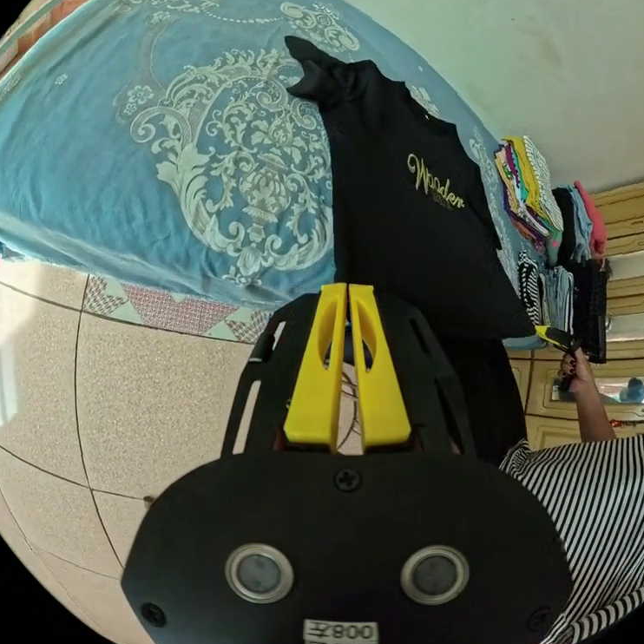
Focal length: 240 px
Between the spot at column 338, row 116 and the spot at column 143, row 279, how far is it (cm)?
52.7 centimetres.
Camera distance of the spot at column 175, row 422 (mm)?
782 millimetres.
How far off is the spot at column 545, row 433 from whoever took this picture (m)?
1.282 metres.
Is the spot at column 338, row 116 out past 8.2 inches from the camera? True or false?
True.
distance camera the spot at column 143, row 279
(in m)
0.428 metres.
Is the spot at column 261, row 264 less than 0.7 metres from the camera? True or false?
True.
